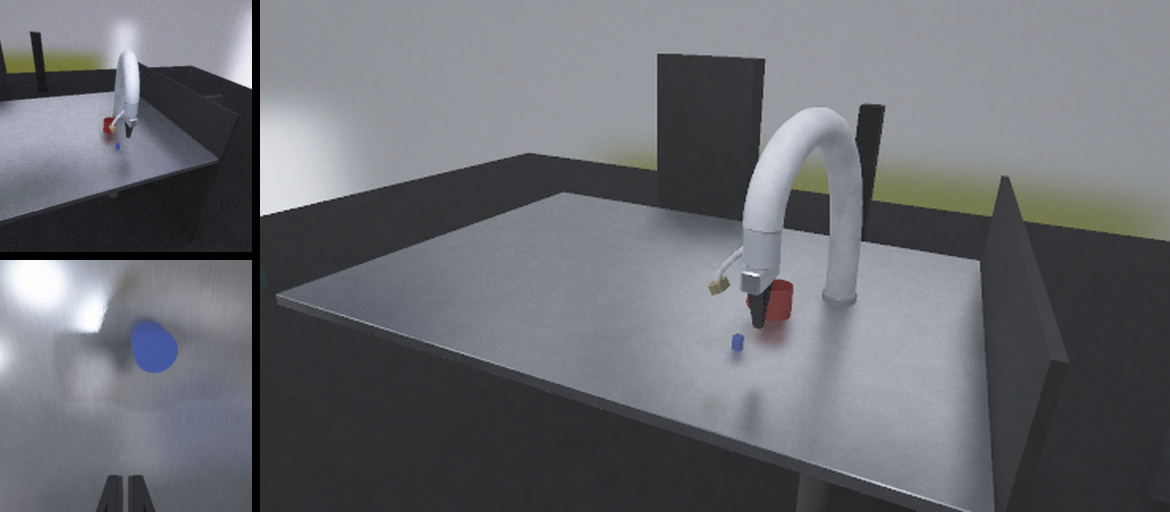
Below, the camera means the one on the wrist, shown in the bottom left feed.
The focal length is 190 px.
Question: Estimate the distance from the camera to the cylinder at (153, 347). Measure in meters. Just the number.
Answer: 0.110

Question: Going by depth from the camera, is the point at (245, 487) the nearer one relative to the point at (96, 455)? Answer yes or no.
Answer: no

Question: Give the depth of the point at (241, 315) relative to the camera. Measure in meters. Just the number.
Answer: 0.132

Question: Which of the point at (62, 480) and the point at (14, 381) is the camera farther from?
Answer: point at (62, 480)

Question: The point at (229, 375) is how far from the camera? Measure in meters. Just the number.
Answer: 0.153

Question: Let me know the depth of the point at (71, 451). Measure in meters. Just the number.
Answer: 0.186

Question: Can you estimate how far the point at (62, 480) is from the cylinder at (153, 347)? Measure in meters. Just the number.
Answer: 0.177

